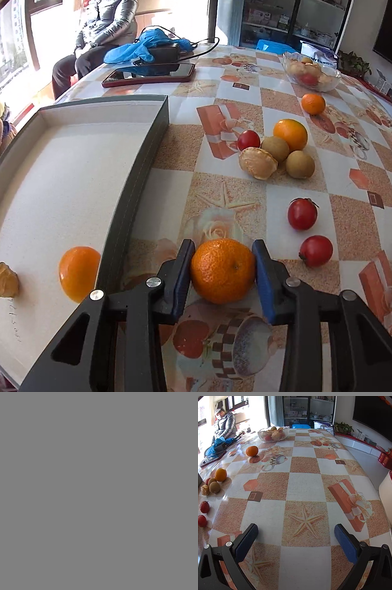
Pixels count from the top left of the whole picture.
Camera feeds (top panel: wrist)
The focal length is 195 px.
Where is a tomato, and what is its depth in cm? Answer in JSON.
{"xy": [248, 140], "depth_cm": 16.8}
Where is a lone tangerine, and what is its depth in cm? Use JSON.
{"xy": [313, 103], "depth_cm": 22.4}
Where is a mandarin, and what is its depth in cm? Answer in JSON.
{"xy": [223, 270], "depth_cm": 9.3}
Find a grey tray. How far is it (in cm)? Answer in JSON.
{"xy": [139, 177], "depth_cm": 13.5}
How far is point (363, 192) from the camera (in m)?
0.175
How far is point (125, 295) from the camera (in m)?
0.069
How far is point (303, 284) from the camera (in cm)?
7.3
